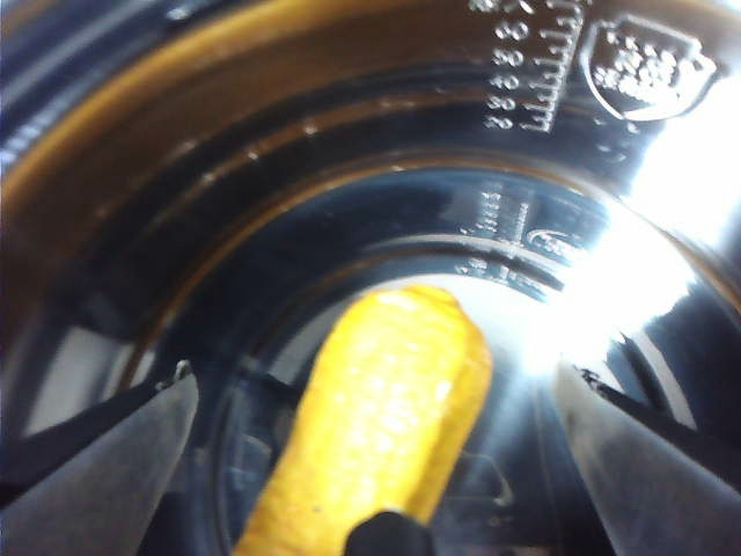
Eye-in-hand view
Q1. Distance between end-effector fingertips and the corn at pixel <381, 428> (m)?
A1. 0.023

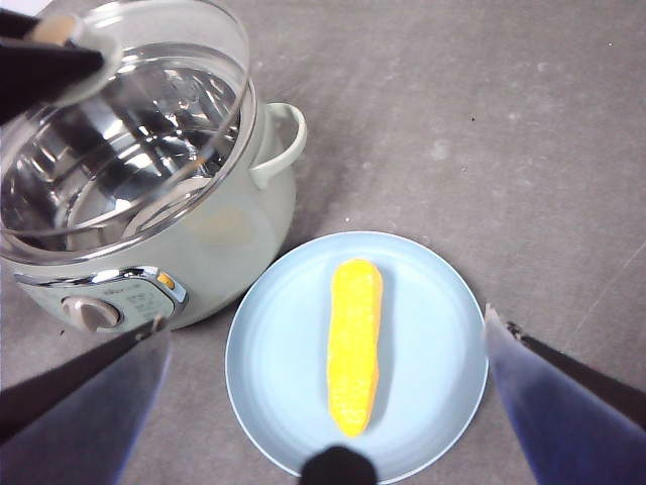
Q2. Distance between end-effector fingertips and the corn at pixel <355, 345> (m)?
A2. 0.205

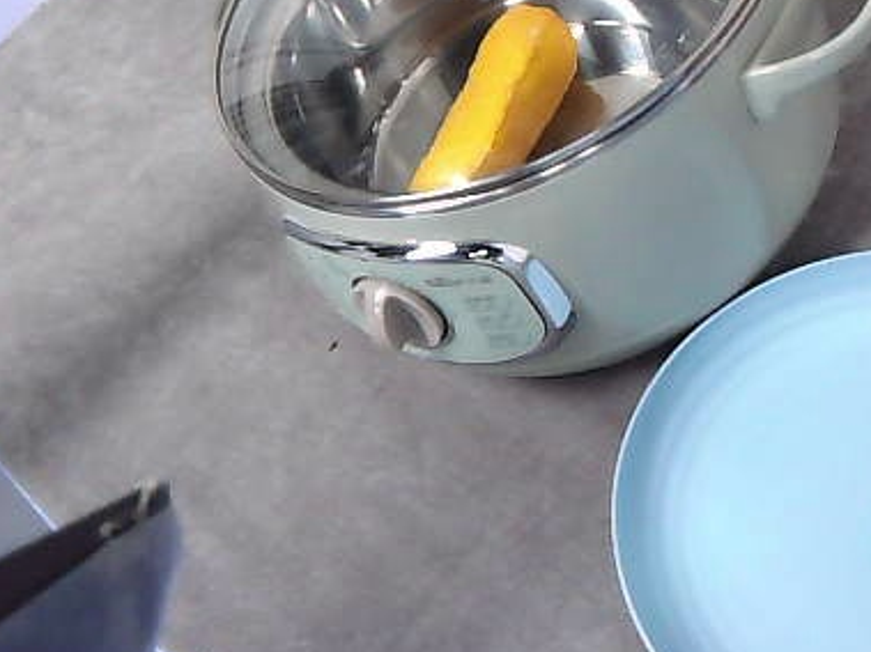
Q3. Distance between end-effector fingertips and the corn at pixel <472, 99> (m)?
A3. 0.338

